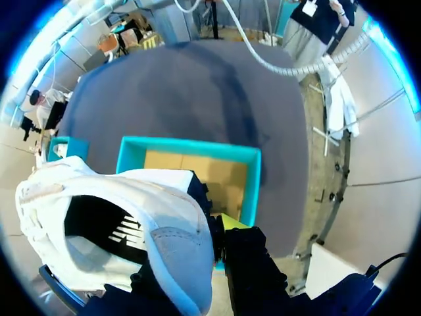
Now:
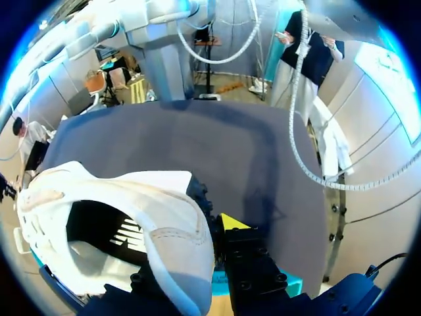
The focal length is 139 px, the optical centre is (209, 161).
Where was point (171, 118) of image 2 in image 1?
[174, 52]
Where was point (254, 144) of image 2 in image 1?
[236, 65]
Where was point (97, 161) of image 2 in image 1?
[116, 89]
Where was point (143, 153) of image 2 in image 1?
[151, 75]
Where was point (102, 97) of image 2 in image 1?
[116, 56]
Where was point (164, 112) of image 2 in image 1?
[169, 50]
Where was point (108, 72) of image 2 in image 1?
[120, 34]
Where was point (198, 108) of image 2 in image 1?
[195, 45]
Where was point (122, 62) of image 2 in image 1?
[133, 24]
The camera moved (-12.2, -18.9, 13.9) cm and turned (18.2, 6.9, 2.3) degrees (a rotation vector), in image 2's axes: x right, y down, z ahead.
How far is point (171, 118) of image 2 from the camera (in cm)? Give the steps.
Match in image 1: (174, 52)
Lens distortion: too large to triangulate
Estimated depth ≈ 53.6 cm
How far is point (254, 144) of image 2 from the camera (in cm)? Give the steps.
Match in image 1: (236, 65)
Lens distortion: too large to triangulate
Estimated depth ≈ 48.4 cm
